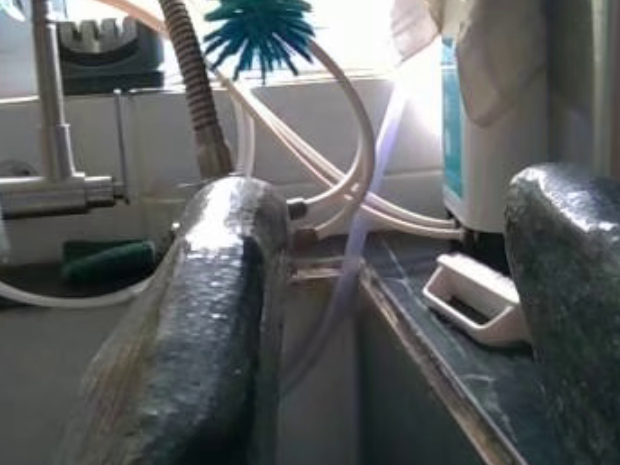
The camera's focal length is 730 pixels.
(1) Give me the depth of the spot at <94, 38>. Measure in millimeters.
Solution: The spot at <94, 38> sits about 516 millimeters away.
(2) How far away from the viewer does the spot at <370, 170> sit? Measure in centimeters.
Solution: That's 38.2 centimeters.
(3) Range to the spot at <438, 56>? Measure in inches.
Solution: Its depth is about 19.9 inches.
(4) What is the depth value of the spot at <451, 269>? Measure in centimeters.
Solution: Looks like 39.8 centimeters.
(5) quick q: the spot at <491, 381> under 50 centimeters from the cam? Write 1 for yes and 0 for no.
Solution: 1
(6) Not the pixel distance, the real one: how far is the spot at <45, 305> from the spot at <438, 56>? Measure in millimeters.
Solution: Roughly 315 millimeters.
